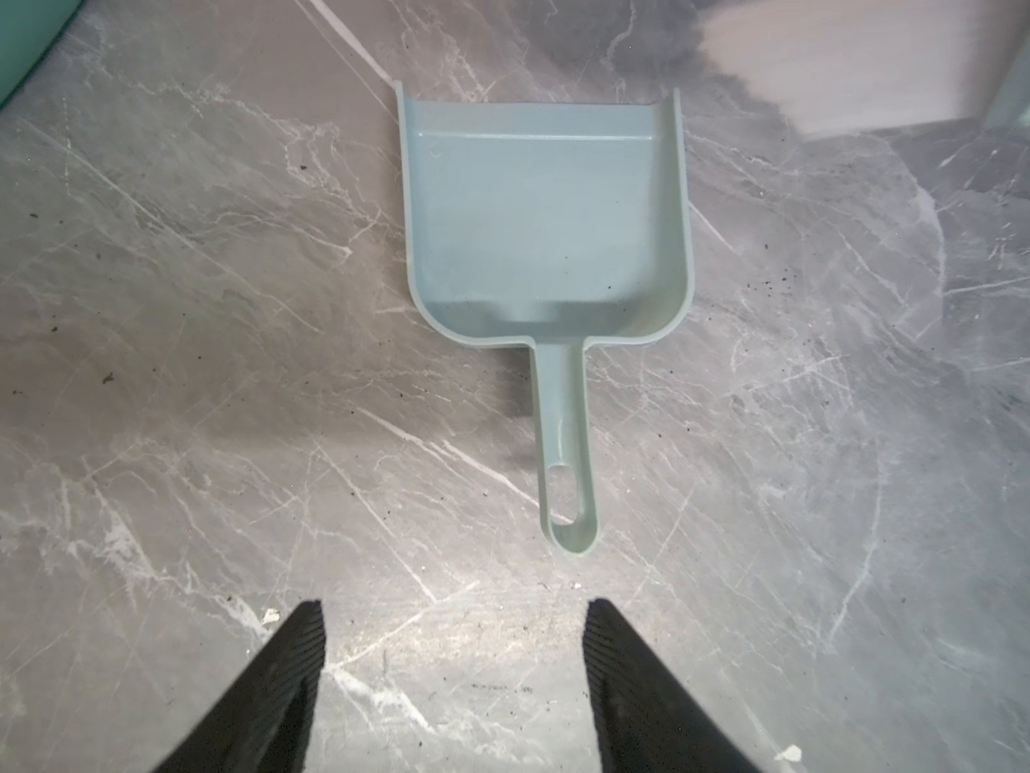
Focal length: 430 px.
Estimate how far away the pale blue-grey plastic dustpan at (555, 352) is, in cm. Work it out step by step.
Physical size ~ 19.1 cm
Endpoints: (539, 104), (568, 550)
Apparent size = sqrt((568 - 539)**2 + (550 - 104)**2) = 447 px
Distance from the camera = focal length * physical size / apparent size = 430 * 19.1 / 447 = 18.4 cm
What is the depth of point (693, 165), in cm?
21.2
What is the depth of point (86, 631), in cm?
18.1
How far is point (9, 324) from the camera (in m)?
0.18
